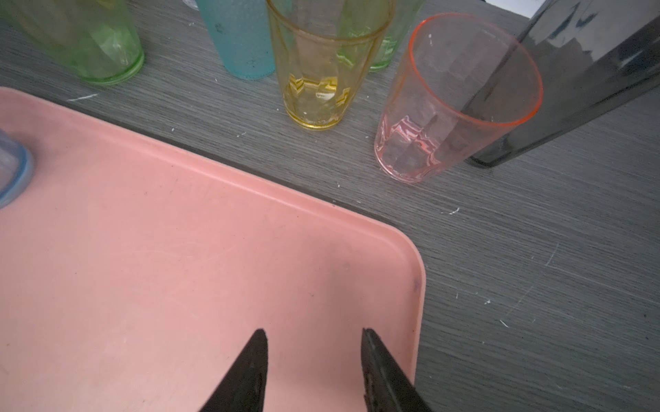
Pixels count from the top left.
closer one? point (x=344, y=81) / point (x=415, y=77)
Point (x=415, y=77).
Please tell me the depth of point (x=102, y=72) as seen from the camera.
19.6 cm.
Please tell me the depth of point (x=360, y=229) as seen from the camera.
18.7 cm.
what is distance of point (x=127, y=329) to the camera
14.9 cm.
